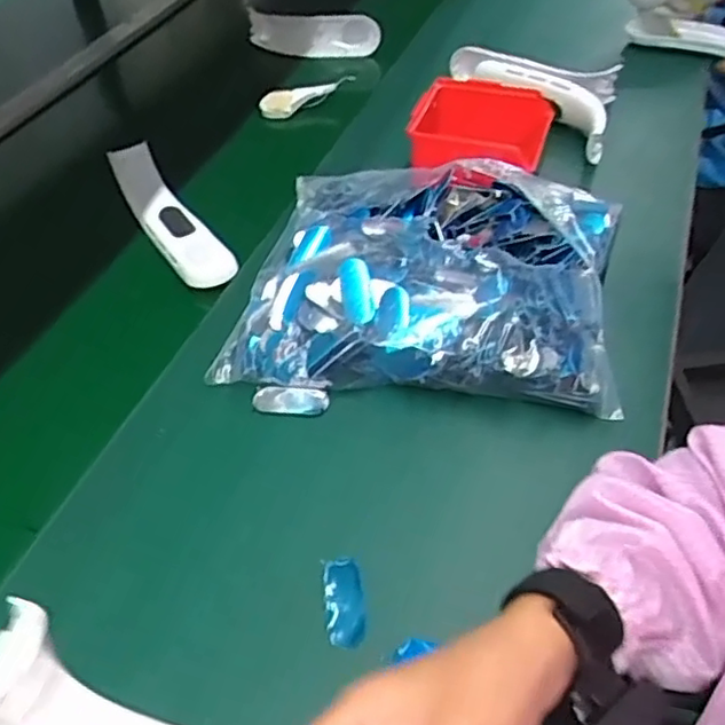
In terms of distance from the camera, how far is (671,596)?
14.96 inches

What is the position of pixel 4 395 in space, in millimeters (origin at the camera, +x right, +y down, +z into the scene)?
(-334, 31, 685)

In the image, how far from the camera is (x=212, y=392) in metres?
0.58

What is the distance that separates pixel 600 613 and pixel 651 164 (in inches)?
22.80

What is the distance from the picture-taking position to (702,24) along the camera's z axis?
948mm

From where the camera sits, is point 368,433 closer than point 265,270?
Yes

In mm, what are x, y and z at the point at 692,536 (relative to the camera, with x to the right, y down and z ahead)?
(168, 89, 374)

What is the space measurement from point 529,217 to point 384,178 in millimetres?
141

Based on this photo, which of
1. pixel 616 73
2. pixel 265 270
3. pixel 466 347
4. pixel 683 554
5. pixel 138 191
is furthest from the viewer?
pixel 616 73

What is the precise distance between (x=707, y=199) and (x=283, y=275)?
743 mm

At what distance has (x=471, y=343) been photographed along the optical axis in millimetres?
541

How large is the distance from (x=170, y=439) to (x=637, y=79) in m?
0.69

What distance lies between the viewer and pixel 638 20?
3.101ft

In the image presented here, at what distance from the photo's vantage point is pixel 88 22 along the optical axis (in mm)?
1567

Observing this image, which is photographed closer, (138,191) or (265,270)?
(265,270)

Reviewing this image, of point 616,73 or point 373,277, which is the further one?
point 616,73

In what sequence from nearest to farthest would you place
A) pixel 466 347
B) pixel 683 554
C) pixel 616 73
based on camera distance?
pixel 683 554
pixel 466 347
pixel 616 73

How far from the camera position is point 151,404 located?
0.57 meters

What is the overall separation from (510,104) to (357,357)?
395mm

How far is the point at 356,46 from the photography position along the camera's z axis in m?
1.00

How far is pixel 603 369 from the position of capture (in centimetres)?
56.0

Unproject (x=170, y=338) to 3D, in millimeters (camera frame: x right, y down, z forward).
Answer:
(-182, -23, 696)

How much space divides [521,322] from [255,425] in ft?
0.71
